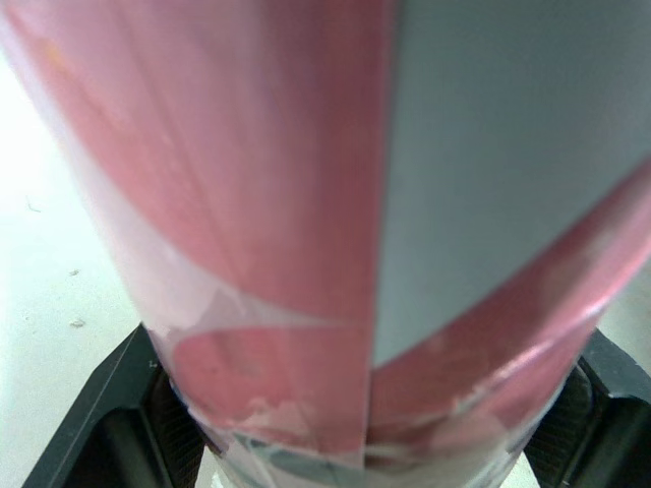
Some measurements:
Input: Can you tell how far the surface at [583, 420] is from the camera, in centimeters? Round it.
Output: Estimated at 6 cm.
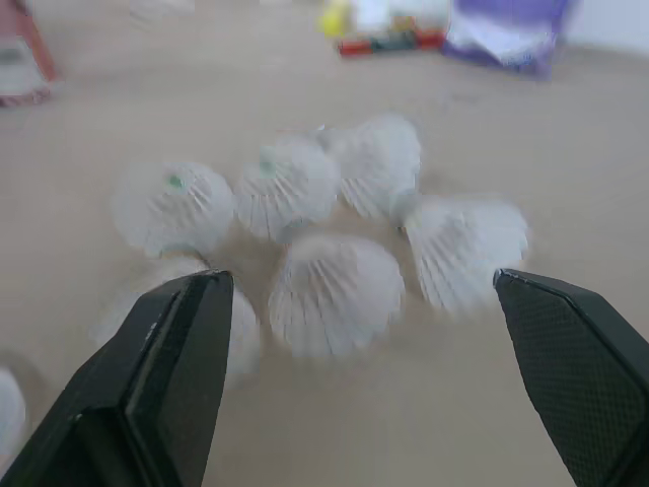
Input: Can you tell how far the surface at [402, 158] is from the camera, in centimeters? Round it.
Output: Estimated at 25 cm.
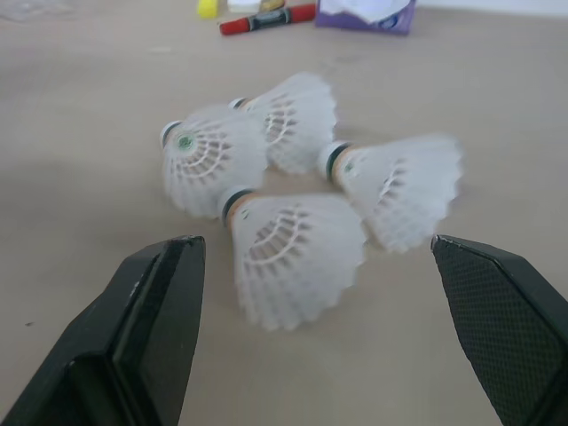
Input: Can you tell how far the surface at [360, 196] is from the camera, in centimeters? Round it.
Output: Estimated at 18 cm.
